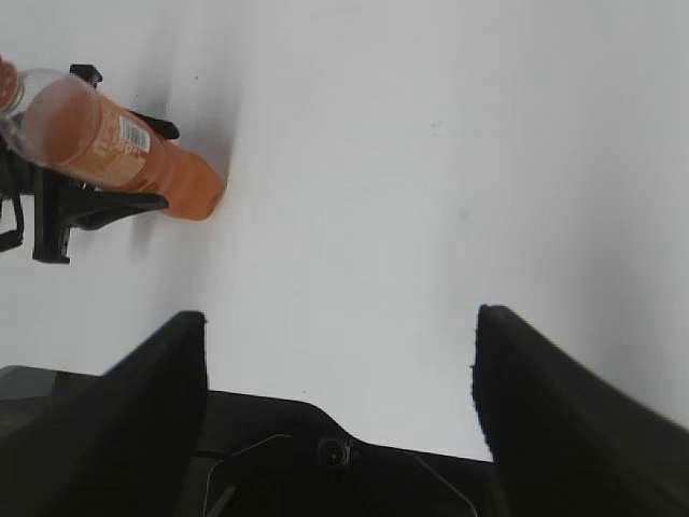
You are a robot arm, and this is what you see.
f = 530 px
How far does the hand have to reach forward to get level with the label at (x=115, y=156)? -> It's 25.8 cm.
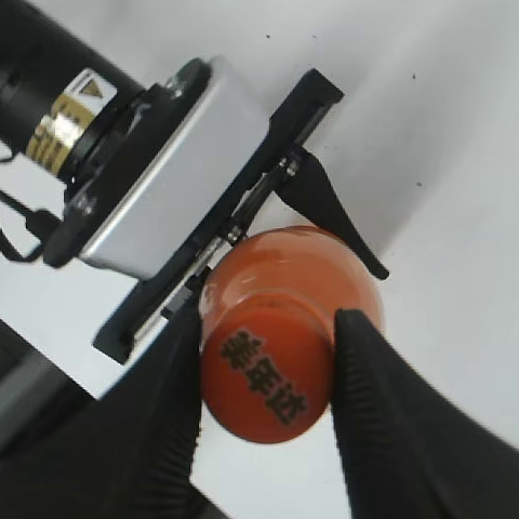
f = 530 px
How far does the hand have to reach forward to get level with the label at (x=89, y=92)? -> It's 12.5 cm.
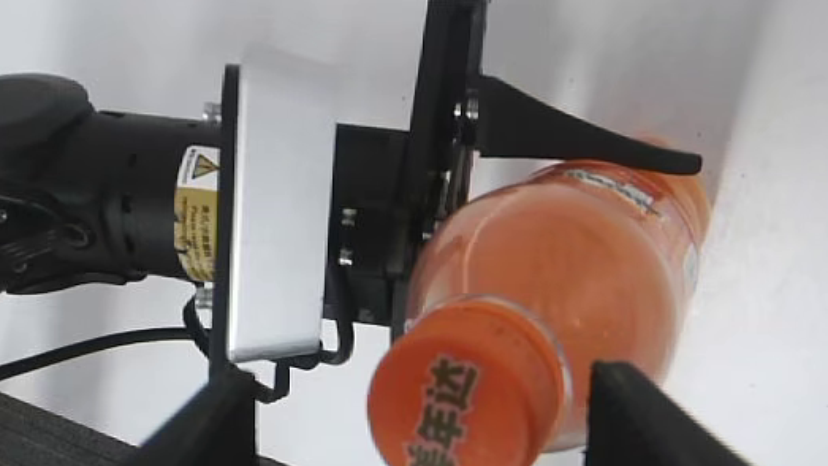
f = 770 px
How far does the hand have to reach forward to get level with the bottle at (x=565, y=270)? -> It's 4.7 cm.
